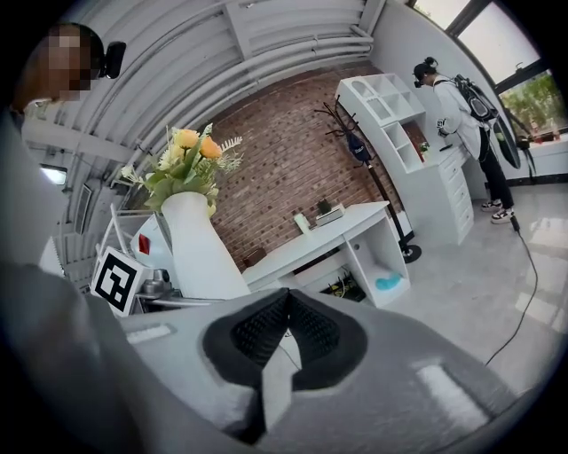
What depth does the camera see the vase at (200,248) at, in inches?
The vase at (200,248) sits about 6.1 inches away.
Range to pixel (264,159), in inches?
Roughly 53.6 inches.
how far away is pixel (187,223) from the camera in this shot
Report lengths in inches.
Maybe 6.3 inches.
What's the additional depth of pixel (290,172) compared with pixel (359,152), in inches?
The gap is 13.3 inches.
How far is pixel (172,270) from me, looking through this camera, in inches?
33.7 inches or so.
From this vantage point, how far off is pixel (280,233), in inches?
Somewhere near 55.6 inches.
Distance of pixel (266,206) from camera < 36 inches? Return a boolean.
False
